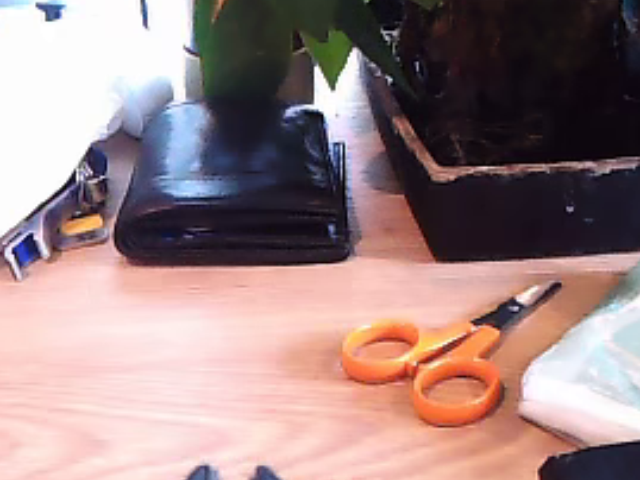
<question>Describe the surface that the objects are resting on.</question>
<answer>They are resting on a light brown surface with a wood grain.</answer>
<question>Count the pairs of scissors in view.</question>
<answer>There is one pair of scissors.</answer>
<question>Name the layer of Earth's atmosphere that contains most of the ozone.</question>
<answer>The stratosphere.</answer>
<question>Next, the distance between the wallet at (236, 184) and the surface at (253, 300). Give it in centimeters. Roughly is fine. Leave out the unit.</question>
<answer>6</answer>
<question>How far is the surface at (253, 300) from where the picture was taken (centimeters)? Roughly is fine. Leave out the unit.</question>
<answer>40</answer>
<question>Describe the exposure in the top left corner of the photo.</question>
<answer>Overexposed and washed out to white.</answer>
